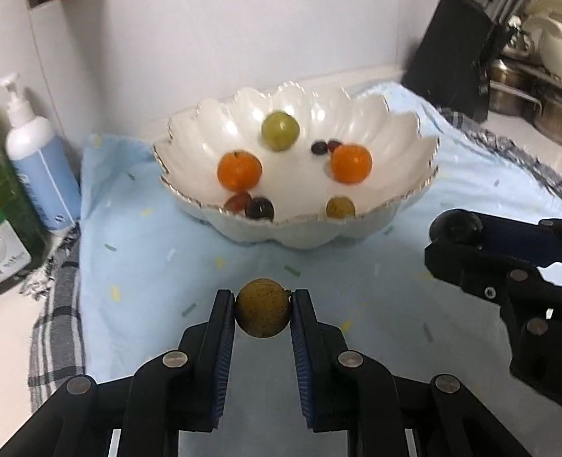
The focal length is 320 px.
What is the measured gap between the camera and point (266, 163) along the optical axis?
0.377 meters

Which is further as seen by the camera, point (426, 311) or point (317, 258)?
point (317, 258)

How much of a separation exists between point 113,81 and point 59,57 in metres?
0.075

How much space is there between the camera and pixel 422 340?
0.692 feet

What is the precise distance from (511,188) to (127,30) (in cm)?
50.5

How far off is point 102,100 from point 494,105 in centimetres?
71.0

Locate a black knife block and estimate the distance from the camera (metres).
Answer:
(454, 66), 0.436 metres

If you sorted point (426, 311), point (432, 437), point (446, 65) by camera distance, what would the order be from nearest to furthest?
point (432, 437)
point (426, 311)
point (446, 65)

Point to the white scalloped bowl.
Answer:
(415, 176)

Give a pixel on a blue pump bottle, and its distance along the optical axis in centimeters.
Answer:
[38, 160], 24.0 centimeters

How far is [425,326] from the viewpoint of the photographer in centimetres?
22.0

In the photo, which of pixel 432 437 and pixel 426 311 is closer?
pixel 432 437

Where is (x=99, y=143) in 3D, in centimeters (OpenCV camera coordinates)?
(-21.1, -9.8, 32.2)

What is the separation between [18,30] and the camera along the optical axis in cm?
20.0

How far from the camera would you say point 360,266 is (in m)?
0.265

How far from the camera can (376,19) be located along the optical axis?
1.537 ft

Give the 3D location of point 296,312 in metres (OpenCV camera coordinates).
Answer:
(0.006, 0.029, 0.109)

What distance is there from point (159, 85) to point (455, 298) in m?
0.390

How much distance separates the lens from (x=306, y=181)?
35.0cm

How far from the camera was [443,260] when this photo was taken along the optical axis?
127 millimetres

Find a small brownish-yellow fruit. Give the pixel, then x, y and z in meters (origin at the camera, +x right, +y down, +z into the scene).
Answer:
[263,307], at (-0.006, 0.028, 0.113)
